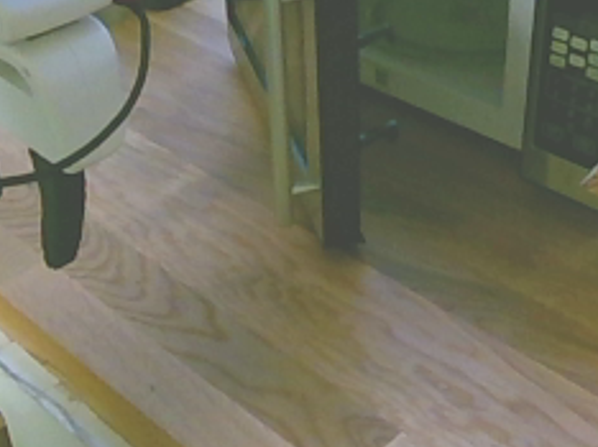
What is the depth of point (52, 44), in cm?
49.8
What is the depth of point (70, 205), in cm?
58.6
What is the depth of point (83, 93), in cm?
50.8
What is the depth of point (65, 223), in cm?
59.1
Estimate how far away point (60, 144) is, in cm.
51.1
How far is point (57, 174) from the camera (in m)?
0.563
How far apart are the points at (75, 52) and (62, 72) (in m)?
0.013
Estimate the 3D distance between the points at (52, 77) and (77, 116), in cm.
2.5
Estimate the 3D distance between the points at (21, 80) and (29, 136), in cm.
3.2
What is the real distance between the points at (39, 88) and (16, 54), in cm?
2.0
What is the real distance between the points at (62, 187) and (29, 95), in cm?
7.3
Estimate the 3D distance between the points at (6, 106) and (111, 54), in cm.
7.3
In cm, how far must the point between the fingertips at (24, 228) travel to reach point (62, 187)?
8.4
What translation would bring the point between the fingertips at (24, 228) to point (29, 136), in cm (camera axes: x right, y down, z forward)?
3.7, -6.1, -10.0
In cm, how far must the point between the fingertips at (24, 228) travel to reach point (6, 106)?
12.4
